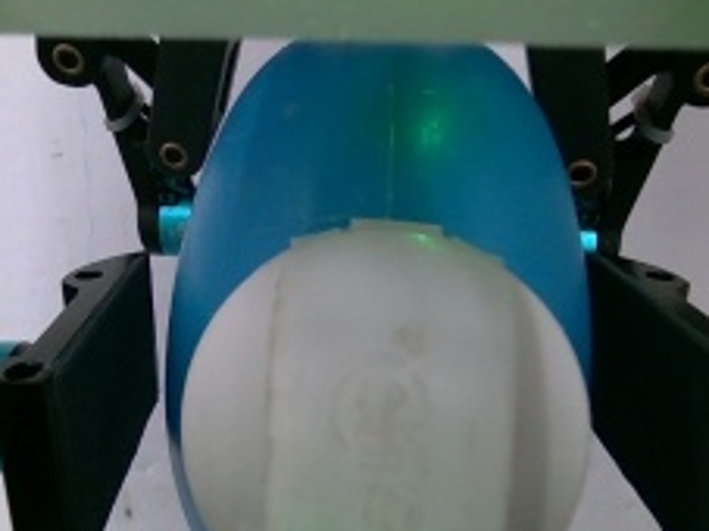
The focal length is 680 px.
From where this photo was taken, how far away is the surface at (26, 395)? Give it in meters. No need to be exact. 0.07
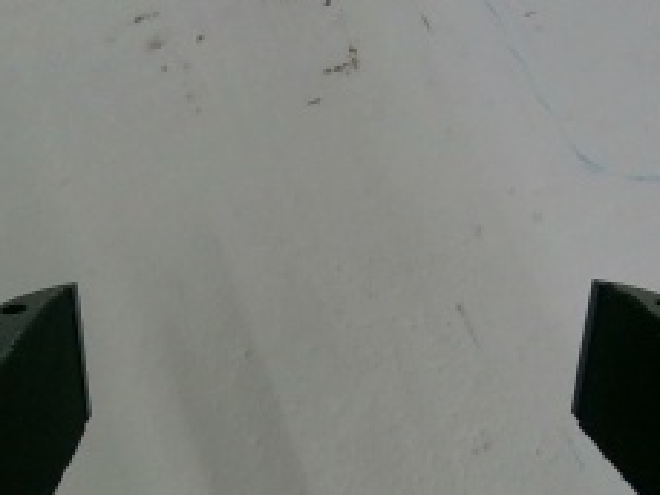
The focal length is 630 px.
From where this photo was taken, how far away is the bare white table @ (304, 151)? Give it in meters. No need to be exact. 0.21
